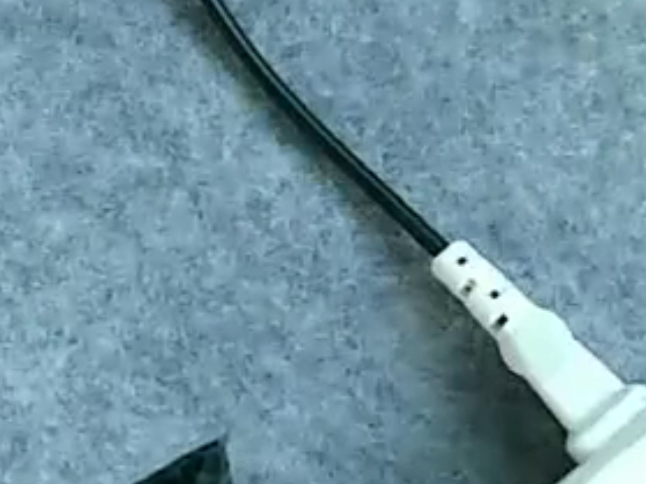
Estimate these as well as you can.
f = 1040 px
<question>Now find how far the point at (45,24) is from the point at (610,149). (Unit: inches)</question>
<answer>3.6 in.</answer>
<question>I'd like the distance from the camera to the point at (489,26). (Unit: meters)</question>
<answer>0.169 m.</answer>
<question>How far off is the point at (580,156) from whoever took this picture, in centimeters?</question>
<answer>16.7 cm.</answer>
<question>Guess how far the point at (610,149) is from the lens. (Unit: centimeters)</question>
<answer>16.7 cm.</answer>
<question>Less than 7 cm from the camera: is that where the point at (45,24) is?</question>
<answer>No.</answer>
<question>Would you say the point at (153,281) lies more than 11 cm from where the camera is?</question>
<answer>Yes.</answer>
